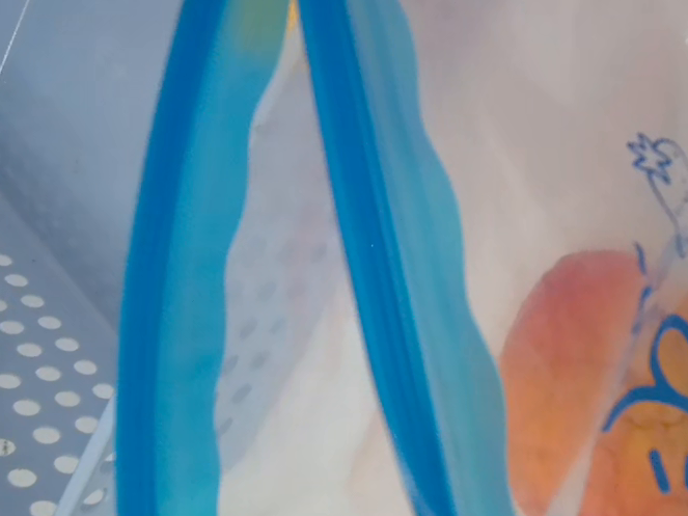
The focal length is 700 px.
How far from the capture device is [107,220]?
13.90 inches

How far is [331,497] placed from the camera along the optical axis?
0.896 feet

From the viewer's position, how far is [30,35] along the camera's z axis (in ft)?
1.284

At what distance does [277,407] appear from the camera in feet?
0.953

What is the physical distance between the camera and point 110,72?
1.164 feet

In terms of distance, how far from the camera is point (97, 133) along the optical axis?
36.0cm

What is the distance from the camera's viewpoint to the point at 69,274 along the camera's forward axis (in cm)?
36.7
